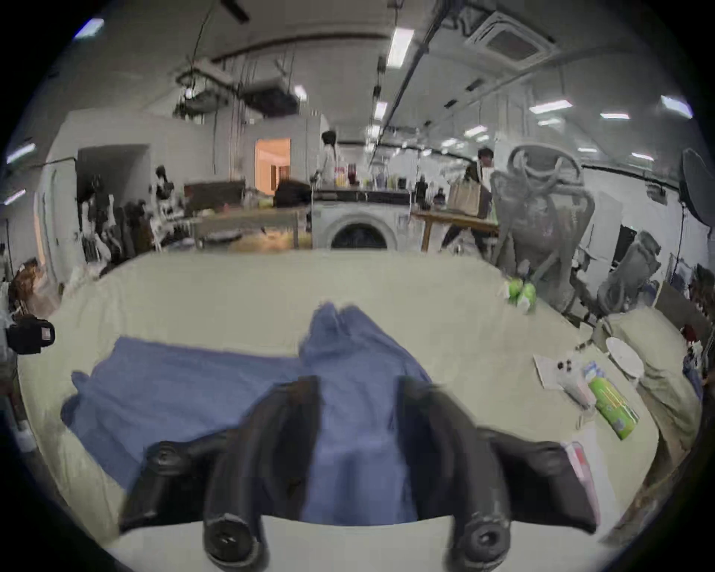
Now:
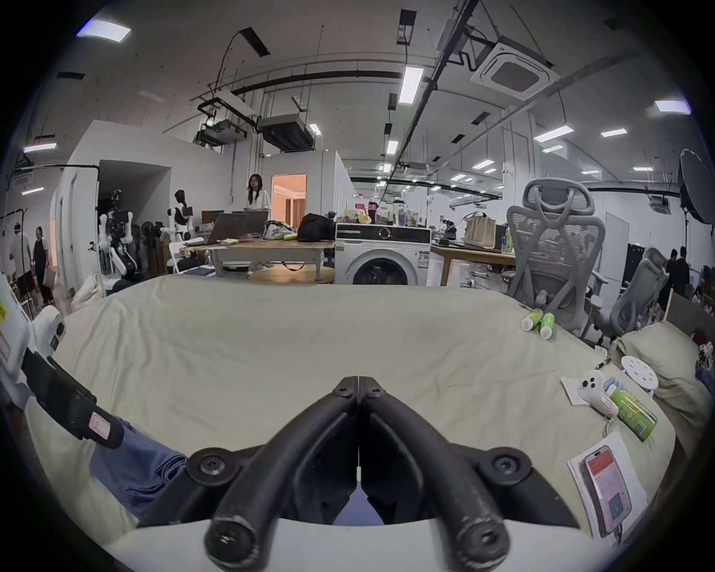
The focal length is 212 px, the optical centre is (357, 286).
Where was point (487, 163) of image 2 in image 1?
[479, 130]
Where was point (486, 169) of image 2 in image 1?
[479, 136]
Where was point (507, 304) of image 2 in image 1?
[485, 272]
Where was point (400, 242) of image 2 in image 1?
[379, 206]
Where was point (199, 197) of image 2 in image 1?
[181, 171]
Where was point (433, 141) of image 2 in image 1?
[423, 105]
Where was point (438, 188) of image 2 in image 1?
[429, 153]
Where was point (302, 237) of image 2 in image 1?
[278, 203]
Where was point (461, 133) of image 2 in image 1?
[454, 98]
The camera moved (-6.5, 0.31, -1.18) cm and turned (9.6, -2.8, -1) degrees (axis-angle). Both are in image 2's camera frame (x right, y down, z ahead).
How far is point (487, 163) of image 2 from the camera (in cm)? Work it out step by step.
Match in image 1: (479, 130)
Lens distortion: too large to triangulate
Depth: about 555.3 cm
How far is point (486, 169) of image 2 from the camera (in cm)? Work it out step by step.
Match in image 1: (479, 136)
Lens distortion: too large to triangulate
Depth: about 606.1 cm
